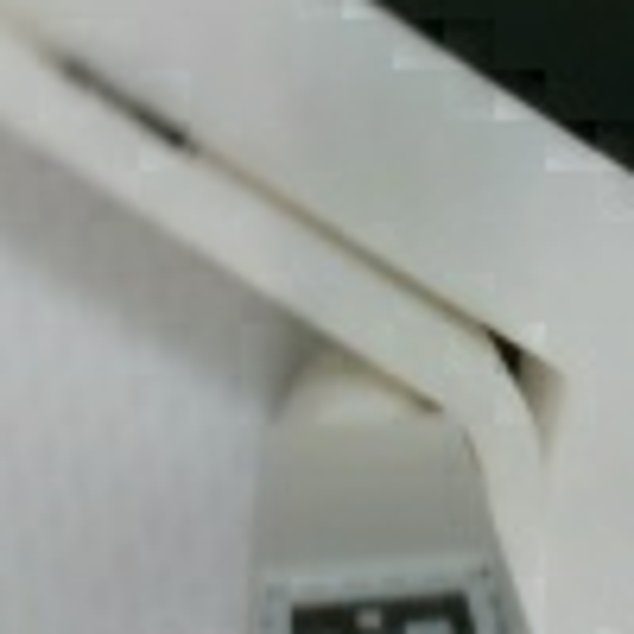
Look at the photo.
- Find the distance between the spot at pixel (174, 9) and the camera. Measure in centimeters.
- around 15.7 cm
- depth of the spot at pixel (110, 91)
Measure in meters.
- around 0.160 m
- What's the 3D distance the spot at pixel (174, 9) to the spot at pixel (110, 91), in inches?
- around 0.5 in
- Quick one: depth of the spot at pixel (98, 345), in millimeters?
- around 185 mm
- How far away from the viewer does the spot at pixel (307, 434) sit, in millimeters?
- around 152 mm
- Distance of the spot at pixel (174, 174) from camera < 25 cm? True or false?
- true
